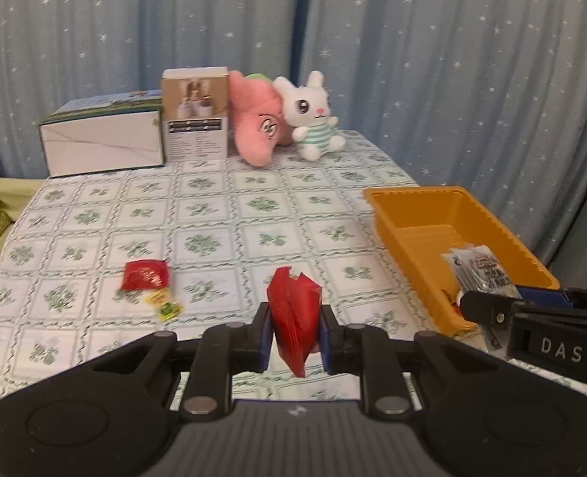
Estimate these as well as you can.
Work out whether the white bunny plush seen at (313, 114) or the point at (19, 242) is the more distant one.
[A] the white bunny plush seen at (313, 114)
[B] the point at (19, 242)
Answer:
A
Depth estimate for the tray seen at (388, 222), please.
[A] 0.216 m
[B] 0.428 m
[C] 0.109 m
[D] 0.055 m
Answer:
B
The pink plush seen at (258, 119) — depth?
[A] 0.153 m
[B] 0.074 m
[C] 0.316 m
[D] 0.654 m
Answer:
D
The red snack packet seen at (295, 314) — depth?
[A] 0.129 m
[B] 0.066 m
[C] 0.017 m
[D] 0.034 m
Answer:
A
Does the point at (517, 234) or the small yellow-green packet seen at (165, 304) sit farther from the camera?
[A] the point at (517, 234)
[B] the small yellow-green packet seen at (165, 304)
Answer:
A
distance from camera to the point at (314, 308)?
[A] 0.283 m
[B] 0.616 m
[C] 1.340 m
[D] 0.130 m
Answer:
D
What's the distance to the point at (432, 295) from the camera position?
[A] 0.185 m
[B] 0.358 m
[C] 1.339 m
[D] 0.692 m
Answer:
B
